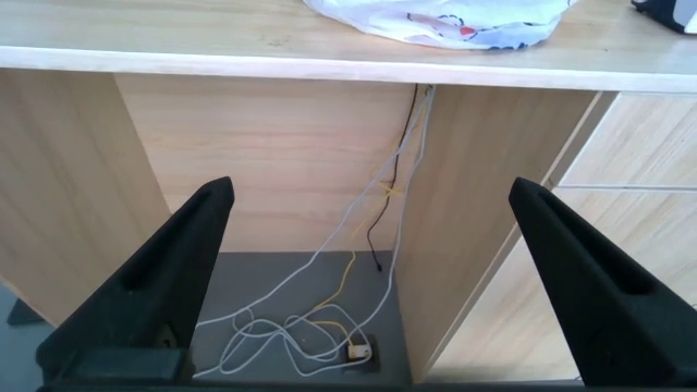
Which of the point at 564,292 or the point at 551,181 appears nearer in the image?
the point at 564,292

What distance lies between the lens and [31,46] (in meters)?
0.287

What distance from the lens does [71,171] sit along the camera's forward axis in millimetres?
666

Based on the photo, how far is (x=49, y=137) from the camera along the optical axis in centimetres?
61.4

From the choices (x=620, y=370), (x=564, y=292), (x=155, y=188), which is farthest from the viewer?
(x=155, y=188)

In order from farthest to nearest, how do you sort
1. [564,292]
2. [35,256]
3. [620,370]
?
[35,256], [564,292], [620,370]

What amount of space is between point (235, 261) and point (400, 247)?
549 mm

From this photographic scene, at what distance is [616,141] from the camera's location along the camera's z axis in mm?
412

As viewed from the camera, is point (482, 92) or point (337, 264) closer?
point (482, 92)

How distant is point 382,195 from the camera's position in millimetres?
1085

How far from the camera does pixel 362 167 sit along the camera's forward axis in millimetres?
1005

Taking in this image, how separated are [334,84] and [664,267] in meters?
0.747

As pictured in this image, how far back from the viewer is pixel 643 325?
0.074 m

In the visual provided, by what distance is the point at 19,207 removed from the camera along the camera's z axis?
0.556 meters

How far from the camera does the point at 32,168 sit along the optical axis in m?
0.578

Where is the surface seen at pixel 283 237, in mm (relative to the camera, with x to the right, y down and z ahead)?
(-214, 102, 1218)

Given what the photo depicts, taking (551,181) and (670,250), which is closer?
(551,181)

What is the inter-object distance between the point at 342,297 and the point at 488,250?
66.3cm

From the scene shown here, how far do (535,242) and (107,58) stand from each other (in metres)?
0.342

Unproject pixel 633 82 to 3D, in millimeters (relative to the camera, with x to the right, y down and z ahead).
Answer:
(281, -124, 350)

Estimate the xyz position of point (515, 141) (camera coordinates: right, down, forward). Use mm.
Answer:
(241, -96, 512)

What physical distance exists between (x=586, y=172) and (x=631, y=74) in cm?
14.0

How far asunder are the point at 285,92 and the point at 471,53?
567 mm
